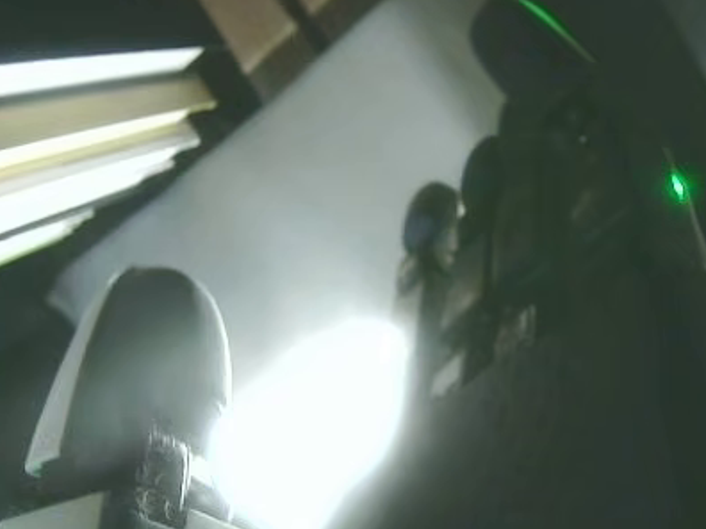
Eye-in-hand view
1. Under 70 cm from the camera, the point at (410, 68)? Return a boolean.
True
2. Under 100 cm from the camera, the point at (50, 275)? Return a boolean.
True
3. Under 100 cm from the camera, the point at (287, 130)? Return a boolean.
True
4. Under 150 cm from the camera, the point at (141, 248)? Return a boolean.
True
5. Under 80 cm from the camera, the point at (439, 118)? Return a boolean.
True
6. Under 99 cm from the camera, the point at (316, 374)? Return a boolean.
True
